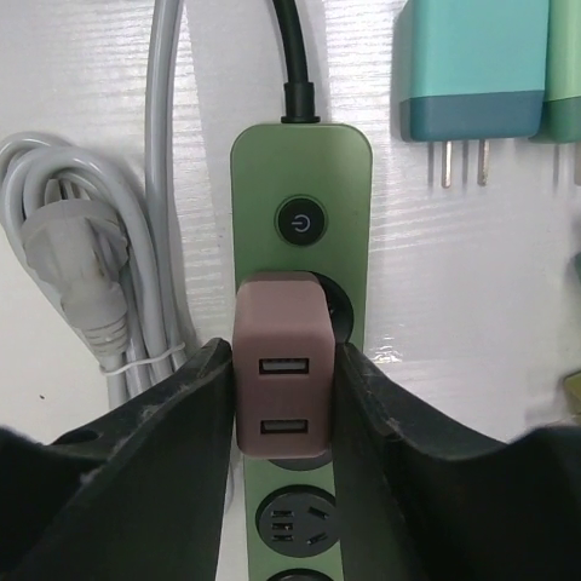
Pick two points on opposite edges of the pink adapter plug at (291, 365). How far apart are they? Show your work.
Physical size ≈ 2.5 cm
Opposite edges: (234, 365), (333, 365)
Size in the image = 333 − 234 = 99 px
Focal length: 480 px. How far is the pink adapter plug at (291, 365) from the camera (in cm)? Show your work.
Distance = focal length × physical size ÷ size in the image = 480 × 2.5 ÷ 99 = 12.1 cm
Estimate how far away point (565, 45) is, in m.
0.140
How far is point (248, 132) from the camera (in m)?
0.147
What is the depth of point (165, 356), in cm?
18.3
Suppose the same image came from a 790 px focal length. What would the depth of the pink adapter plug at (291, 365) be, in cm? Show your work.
Distance = focal length × physical size ÷ size in the image = 790 × 2.5 ÷ 99 = 19.9 cm
